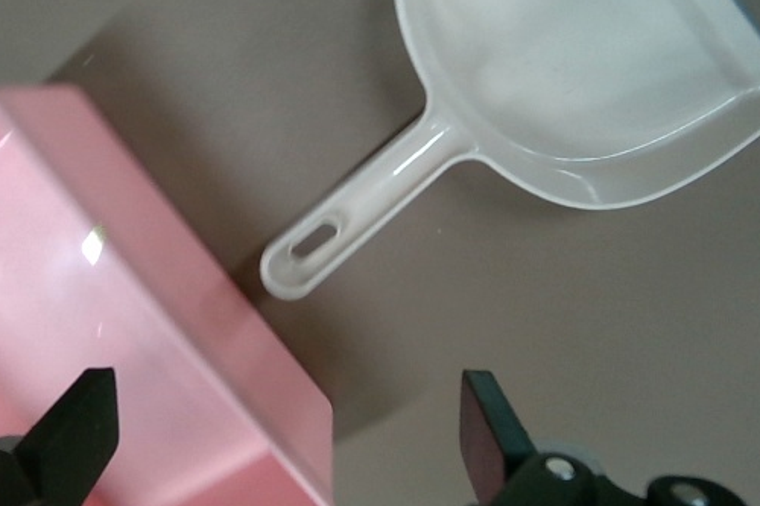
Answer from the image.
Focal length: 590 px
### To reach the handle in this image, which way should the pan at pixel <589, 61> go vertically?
down

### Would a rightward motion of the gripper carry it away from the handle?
No.

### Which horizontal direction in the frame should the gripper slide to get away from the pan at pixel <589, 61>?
left

